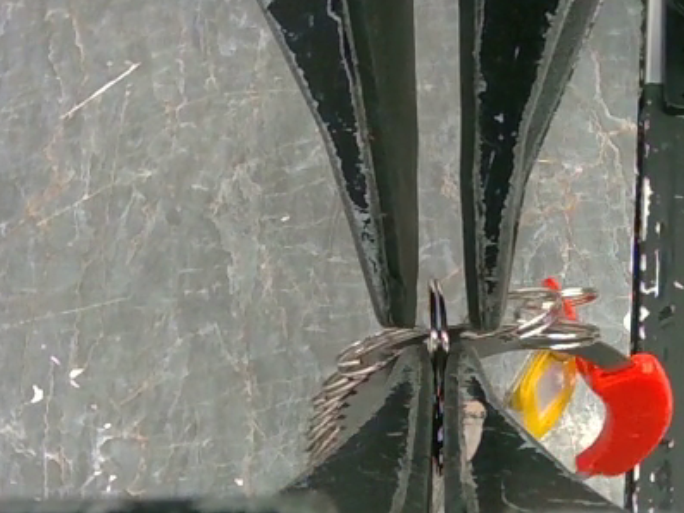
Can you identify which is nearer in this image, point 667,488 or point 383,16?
point 383,16

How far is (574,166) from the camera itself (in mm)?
475

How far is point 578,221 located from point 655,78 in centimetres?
12.7

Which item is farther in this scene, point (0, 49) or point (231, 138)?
point (0, 49)

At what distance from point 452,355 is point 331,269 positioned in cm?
34.3

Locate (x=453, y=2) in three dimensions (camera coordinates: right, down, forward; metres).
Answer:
(0.085, -0.191, 0.554)

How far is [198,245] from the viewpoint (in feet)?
1.650

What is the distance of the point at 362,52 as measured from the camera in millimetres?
102

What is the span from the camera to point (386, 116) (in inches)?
4.41

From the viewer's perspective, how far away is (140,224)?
20.45 inches

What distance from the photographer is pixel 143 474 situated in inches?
17.36

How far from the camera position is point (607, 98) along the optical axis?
19.46 inches

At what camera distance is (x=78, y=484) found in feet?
1.464

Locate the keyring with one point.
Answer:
(371, 355)

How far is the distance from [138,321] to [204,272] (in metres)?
0.049

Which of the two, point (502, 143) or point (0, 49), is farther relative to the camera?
point (0, 49)

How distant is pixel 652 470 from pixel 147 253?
339 millimetres

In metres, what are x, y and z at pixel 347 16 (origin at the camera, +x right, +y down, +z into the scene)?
(0.001, -0.032, 0.100)
